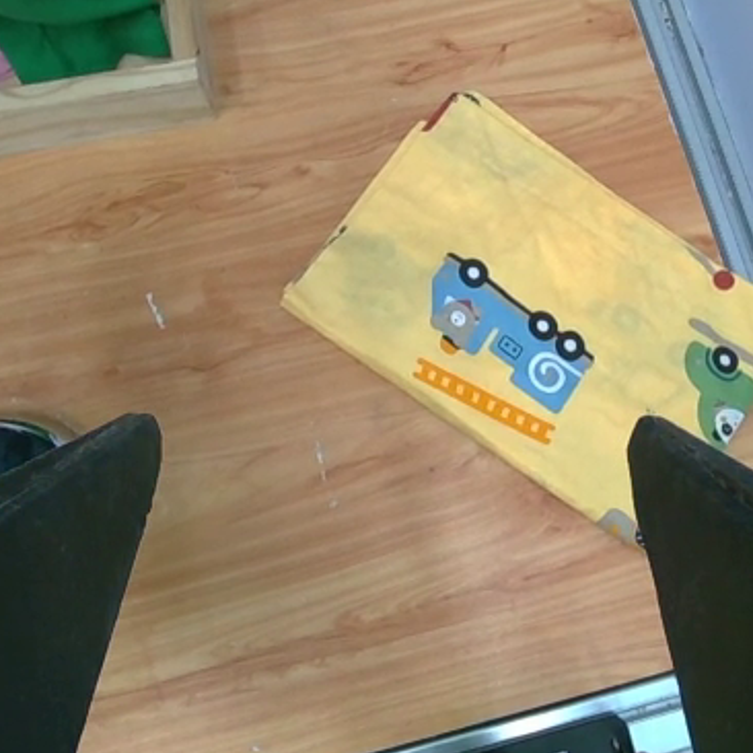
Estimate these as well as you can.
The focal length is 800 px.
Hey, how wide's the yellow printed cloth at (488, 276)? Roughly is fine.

19 centimetres.

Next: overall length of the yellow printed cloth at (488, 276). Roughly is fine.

28 centimetres.

